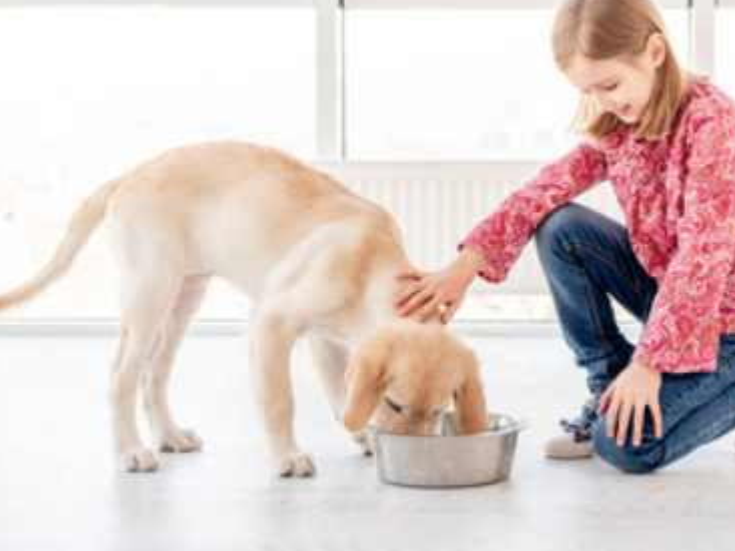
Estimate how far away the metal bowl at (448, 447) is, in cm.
202.1
